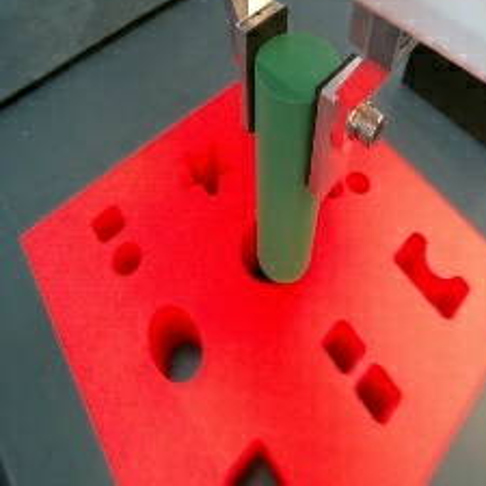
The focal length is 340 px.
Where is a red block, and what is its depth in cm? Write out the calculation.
Location: (366, 368)
Opposite edges: (103, 444), (442, 201)
Span in pixels = √((442 - 103)² + (444 - 201)²) = 417 px
True span ≈ 22.9 cm
Depth = focal length × true span / span in pixels = 340 × 22.9 / 417 = 18.7 cm
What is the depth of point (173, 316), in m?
0.205
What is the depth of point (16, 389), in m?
0.219
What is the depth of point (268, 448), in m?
0.165
